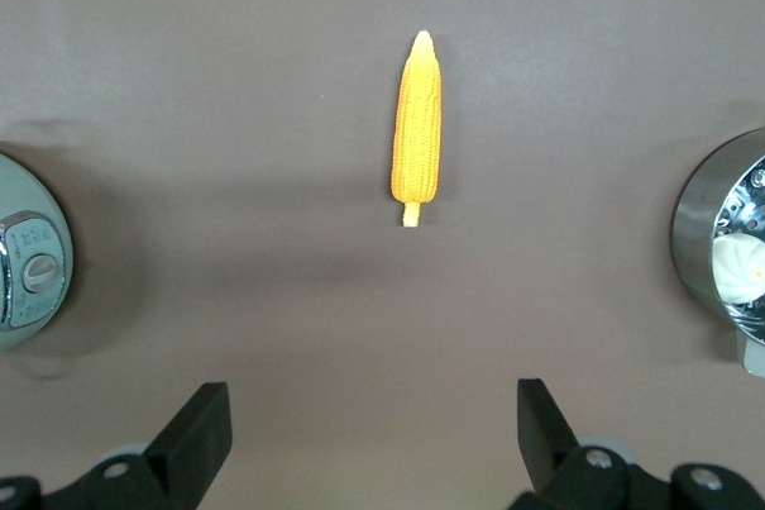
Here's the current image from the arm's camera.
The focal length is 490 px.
- In this wrist-cam shot, is the corn at (417,139) on the left or the right side of the fingers?
- That's right.
- The corn at (417,139) relative to the end effector axis, up/down, as seen from the wrist camera (cm)?
- I'd say 9.0 centimeters up.
- What distance along the pointing axis separates the jaws from the corn at (417,139) (cm)?
- About 35.5 centimeters, forward only.
